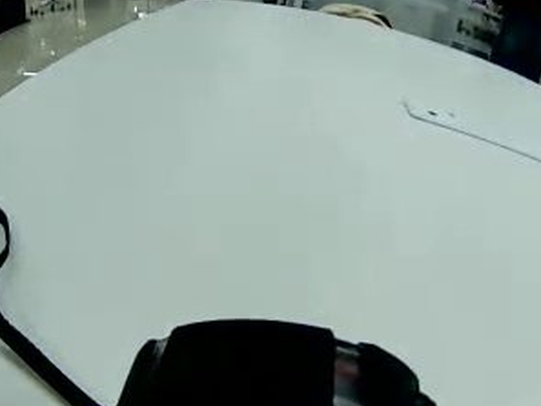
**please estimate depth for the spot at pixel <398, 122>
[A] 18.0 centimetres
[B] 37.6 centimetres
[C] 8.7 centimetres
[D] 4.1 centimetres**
B

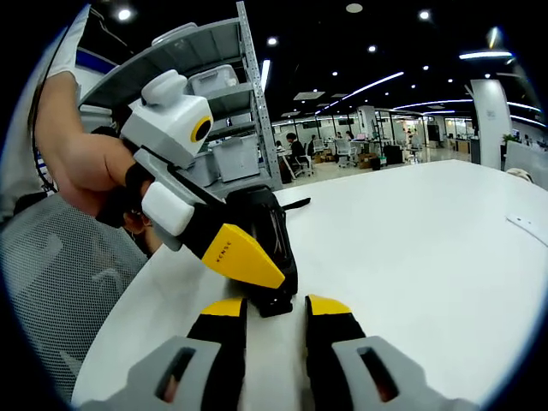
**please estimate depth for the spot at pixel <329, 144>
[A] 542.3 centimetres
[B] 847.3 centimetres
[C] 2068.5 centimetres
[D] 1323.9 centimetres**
A

